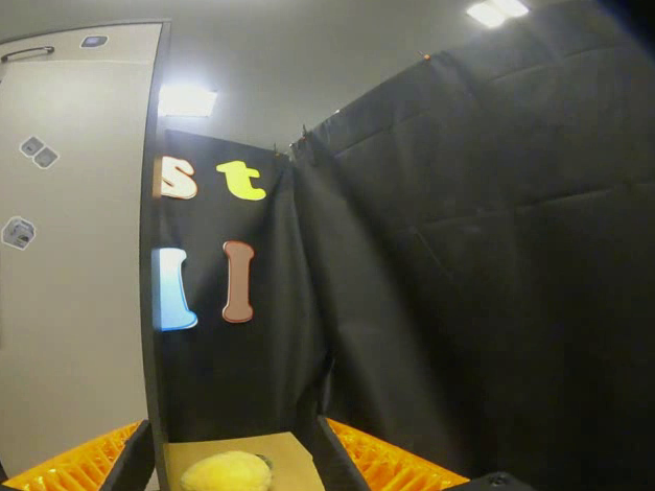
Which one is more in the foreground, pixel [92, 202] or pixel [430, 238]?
pixel [92, 202]
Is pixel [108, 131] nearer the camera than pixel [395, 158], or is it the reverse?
pixel [108, 131]
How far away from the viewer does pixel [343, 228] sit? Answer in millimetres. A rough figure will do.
1317
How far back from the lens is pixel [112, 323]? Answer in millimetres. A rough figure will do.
353
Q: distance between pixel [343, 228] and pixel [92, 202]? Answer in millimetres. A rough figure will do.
1027
